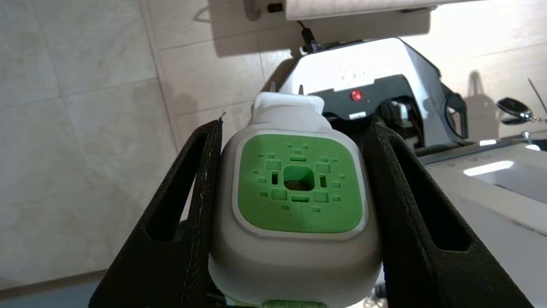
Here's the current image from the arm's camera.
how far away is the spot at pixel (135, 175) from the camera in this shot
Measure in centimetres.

That's 117.0 cm.

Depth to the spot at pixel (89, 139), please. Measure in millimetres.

The depth is 1111 mm.

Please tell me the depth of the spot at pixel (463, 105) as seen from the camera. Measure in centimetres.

I'd say 94.3 cm.

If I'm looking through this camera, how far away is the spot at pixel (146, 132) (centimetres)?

Maybe 112.2 cm.

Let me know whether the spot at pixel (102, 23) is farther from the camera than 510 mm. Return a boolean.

True

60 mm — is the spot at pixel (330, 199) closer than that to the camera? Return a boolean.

False

